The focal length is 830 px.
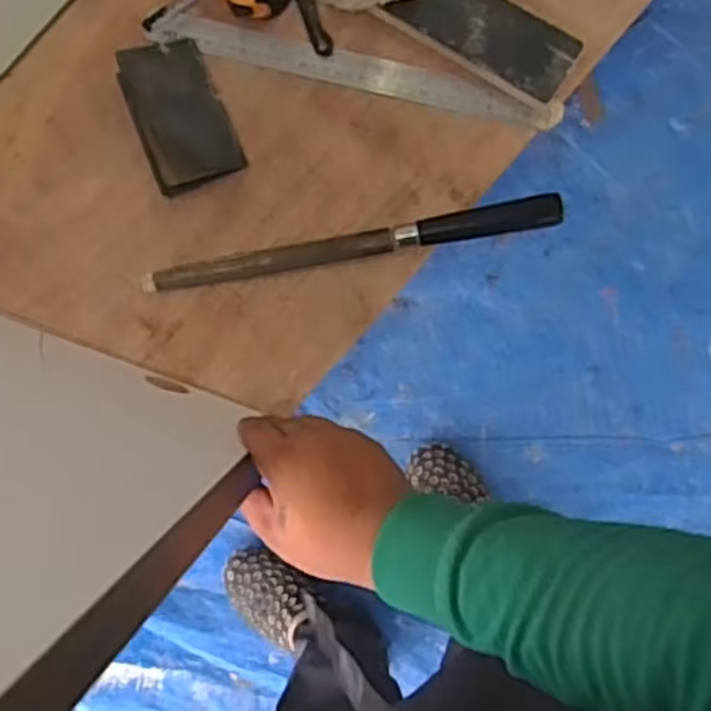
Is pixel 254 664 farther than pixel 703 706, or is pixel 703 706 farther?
pixel 254 664

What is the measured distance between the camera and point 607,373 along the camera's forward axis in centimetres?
125.5

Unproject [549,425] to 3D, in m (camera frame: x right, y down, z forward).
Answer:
(0.287, 0.102, 1.262)

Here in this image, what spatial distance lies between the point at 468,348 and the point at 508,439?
14.9 centimetres

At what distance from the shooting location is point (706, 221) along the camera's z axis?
49.66 inches

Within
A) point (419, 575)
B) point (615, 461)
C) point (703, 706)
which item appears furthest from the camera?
point (615, 461)

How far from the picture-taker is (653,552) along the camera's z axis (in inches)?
14.88

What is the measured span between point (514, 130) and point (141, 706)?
1040 mm

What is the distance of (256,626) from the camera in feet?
4.034

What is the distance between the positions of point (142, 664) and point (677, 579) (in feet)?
3.532

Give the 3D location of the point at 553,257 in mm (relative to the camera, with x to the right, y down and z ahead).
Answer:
(296, -149, 1259)

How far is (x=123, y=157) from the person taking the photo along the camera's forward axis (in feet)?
2.148

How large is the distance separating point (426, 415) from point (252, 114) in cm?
70.3

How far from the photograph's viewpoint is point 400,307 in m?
1.269

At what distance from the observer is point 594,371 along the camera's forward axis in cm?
125.6

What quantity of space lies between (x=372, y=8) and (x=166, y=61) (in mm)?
165

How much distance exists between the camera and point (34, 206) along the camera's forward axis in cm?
66.1

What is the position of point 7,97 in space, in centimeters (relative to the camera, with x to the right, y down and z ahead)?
(-28.4, -21.0, 65.9)

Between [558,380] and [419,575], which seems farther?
[558,380]

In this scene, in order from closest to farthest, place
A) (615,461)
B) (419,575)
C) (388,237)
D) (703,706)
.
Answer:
(703,706), (419,575), (388,237), (615,461)

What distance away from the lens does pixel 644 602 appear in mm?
365

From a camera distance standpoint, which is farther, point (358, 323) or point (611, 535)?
point (358, 323)

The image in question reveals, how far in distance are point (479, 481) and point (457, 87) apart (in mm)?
712
